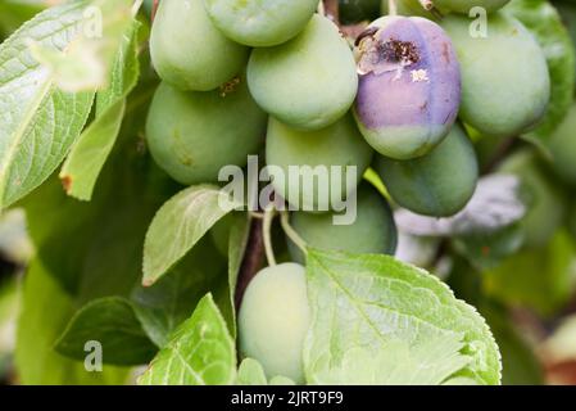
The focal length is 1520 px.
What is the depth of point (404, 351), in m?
0.40
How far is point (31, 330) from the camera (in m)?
0.54
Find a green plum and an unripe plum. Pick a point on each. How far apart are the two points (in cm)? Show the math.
Green plum: at (499, 75), depth ~ 42.3 cm
Unripe plum: at (406, 86), depth ~ 39.9 cm
Offset in the image plane ~ 2.8 cm
Depth offset = 42.3 - 39.9 = 2.4 cm
Distance = sqrt(offset in the image plane**2 + depth offset**2) = sqrt(2.8**2 + 2.4**2) = 3.7 cm
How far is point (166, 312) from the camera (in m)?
0.47
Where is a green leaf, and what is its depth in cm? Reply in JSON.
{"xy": [389, 319], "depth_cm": 41.9}
